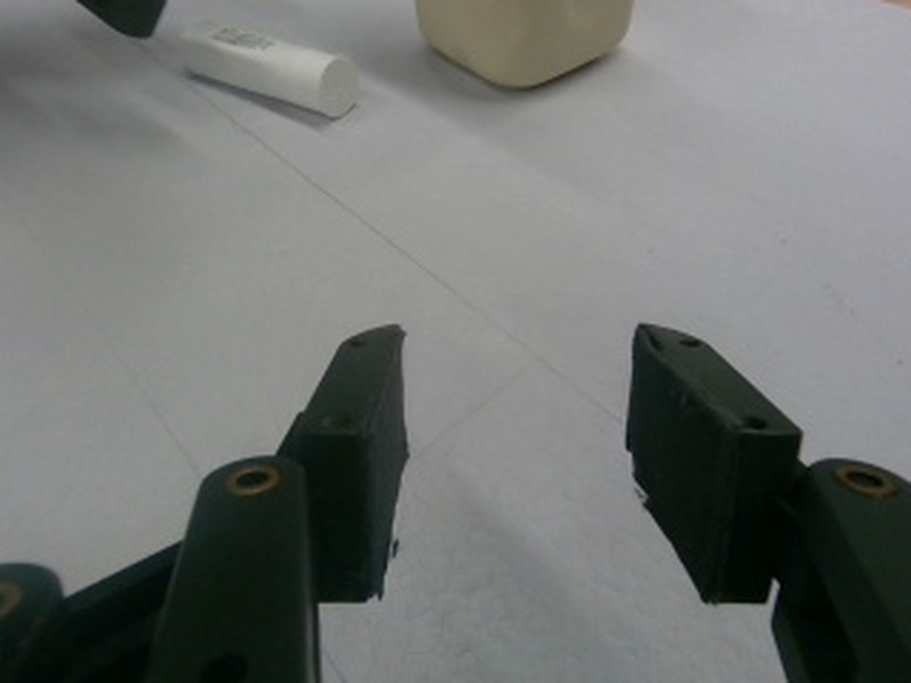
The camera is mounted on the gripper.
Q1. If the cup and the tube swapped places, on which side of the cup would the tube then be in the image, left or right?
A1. right

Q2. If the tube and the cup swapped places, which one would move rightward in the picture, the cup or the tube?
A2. the tube

